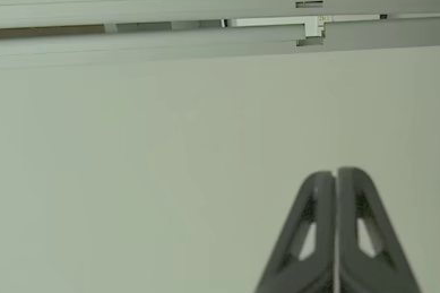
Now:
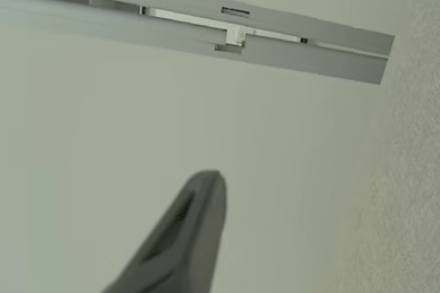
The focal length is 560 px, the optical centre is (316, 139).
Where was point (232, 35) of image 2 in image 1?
[311, 27]
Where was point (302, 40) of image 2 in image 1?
[382, 16]
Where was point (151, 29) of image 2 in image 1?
[234, 40]
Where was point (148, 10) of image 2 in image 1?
[229, 22]
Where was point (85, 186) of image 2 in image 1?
[203, 199]
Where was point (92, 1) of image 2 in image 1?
[173, 25]
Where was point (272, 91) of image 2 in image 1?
[361, 73]
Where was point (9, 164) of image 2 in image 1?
[133, 191]
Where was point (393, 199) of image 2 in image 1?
out of view
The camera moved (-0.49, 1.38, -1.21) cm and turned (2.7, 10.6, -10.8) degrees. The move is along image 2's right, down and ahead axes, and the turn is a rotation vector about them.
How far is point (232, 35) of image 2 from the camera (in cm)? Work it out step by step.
Same point in image 1: (311, 27)
Lens distortion: small
Without the rotation = (311, 27) rotated by (-2.7, -10.6, 10.8) degrees = (226, 44)
Disparity in y = 44 - 35 = 9 px, too small to triangulate
Depth ~ 74.7 cm
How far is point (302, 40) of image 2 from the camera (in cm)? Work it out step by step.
Same point in image 1: (382, 16)
Lens distortion: small
Without the rotation = (382, 16) rotated by (-2.7, -10.6, 10.8) degrees = (298, 49)
Disparity in y = 49 - 40 = 9 px, too small to triangulate
Depth ~ 76.5 cm
